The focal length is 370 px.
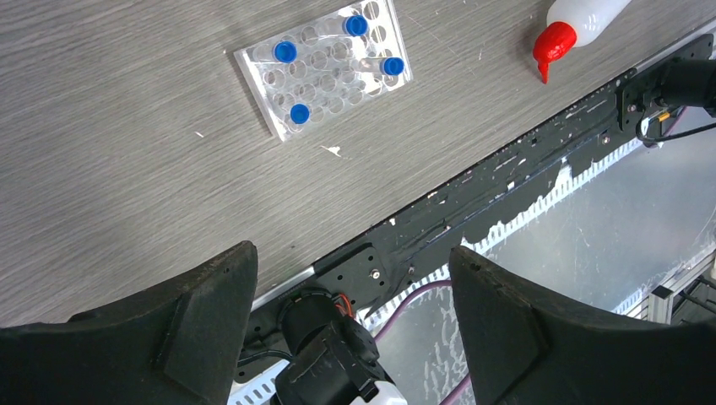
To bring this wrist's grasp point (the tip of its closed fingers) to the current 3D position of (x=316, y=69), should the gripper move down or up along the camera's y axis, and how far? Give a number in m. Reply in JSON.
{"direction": "up", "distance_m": 0.131}

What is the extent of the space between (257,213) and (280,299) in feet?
0.325

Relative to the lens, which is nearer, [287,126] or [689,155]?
[287,126]

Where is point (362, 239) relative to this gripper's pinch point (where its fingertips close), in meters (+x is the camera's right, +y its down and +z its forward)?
(0.008, 0.020, 0.255)

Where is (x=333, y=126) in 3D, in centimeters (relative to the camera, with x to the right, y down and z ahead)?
(-2.3, -7.4, 34.7)

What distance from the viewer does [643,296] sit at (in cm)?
75.2

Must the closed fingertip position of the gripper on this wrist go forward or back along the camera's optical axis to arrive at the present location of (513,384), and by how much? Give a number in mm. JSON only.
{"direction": "back", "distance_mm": 61}

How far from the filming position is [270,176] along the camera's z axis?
33.8 cm

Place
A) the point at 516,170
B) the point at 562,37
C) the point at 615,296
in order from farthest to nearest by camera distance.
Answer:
the point at 615,296
the point at 516,170
the point at 562,37

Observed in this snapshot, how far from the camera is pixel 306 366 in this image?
282 mm

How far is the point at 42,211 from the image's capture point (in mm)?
272

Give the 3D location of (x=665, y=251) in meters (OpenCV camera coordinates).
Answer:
(0.622, 0.093, 0.728)

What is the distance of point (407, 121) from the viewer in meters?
0.379

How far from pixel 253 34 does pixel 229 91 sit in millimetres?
50

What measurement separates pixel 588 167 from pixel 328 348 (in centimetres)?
46.7

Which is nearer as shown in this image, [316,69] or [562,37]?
[316,69]

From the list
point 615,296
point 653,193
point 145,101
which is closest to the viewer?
point 145,101

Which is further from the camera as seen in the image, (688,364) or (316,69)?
(316,69)

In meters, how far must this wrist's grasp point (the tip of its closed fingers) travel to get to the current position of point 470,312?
0.053

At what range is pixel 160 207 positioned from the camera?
30.6 centimetres

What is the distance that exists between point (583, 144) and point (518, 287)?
20.09 inches

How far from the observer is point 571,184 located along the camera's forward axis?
0.527 meters

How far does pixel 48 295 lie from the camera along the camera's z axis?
29.3 cm

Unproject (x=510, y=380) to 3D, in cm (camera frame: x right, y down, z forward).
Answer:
(3.8, 4.3, 8.9)

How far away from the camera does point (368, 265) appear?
0.413 metres

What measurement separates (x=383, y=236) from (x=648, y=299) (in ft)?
2.319

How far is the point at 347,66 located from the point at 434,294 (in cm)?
30.9
